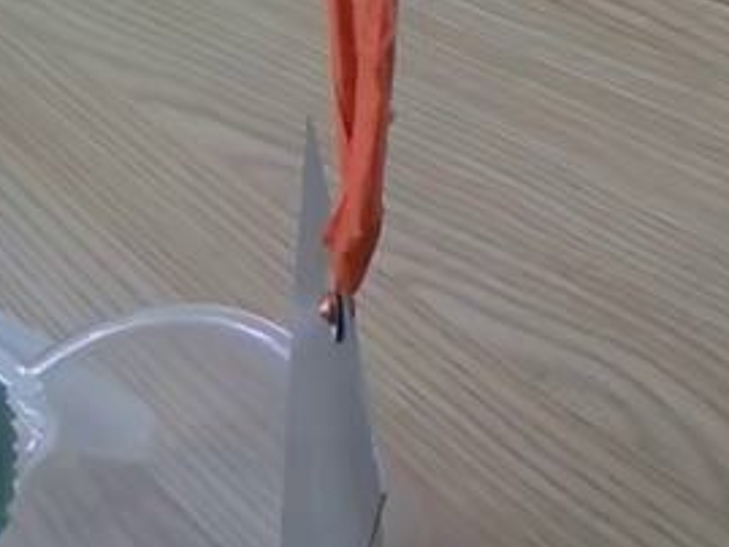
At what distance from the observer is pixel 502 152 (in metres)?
0.270

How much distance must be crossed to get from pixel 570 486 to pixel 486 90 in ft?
0.371

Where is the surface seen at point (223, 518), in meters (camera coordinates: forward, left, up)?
(0.236, 0.030, -0.054)

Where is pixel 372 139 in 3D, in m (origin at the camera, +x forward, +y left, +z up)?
(0.088, -0.001, 0.011)

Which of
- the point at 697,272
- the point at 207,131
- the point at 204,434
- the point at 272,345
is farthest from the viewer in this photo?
the point at 207,131

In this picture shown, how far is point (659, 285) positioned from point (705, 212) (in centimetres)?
2.0

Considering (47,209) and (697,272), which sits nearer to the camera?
(697,272)

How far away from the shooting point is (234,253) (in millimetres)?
302

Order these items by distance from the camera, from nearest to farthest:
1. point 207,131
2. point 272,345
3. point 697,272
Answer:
point 272,345 < point 697,272 < point 207,131

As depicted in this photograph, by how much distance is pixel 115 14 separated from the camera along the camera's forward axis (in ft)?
1.251

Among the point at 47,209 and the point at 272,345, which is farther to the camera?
the point at 47,209

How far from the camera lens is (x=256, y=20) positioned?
34.3 cm

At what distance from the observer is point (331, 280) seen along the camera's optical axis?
0.332 feet

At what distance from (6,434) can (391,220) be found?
172 mm

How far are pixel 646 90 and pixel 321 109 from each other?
0.096 metres

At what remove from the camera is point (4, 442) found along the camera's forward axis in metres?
0.114

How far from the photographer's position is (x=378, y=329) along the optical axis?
264 mm

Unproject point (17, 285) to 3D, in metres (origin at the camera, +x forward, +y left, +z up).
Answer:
(0.341, 0.103, -0.005)

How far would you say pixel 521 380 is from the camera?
0.236 m

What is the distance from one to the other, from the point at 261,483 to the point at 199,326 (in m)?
0.069

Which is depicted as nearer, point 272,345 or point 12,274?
point 272,345

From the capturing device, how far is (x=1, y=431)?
0.113 meters
